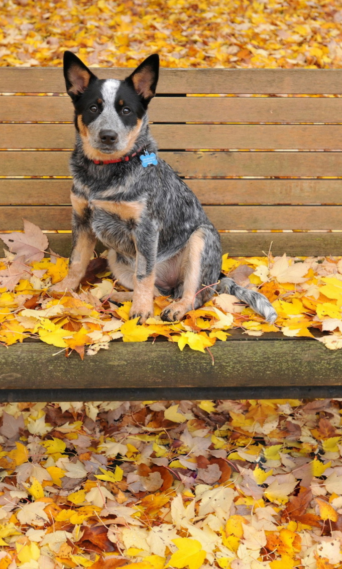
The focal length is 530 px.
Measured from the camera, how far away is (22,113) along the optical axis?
9.63 ft

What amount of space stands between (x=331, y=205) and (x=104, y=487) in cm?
199

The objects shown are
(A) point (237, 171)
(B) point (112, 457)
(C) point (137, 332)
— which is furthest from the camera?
(A) point (237, 171)

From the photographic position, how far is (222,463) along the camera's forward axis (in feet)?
8.22

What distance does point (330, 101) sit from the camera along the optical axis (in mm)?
2983

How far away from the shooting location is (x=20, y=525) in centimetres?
218

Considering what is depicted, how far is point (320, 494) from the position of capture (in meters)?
2.33

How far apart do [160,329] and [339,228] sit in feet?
5.11

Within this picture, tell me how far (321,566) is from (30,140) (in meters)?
2.48

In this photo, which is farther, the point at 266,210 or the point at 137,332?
the point at 266,210

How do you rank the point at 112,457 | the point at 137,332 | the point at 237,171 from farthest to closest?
the point at 237,171
the point at 112,457
the point at 137,332

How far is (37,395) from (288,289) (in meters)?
1.32

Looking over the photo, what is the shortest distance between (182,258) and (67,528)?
130 centimetres

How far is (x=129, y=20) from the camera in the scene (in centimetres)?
555

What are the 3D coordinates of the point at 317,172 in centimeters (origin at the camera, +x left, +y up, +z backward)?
(-85, 65, -306)

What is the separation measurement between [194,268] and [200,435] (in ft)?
2.89

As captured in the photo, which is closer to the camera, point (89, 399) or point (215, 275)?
point (89, 399)

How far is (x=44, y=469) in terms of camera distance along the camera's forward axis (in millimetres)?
2445

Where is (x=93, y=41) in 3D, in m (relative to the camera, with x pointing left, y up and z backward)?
(0.72, 2.26, -4.90)

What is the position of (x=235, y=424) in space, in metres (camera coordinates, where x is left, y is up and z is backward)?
(-0.34, -0.73, -2.80)

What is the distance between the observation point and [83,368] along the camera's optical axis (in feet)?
6.49

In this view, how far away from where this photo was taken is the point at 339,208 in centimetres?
311
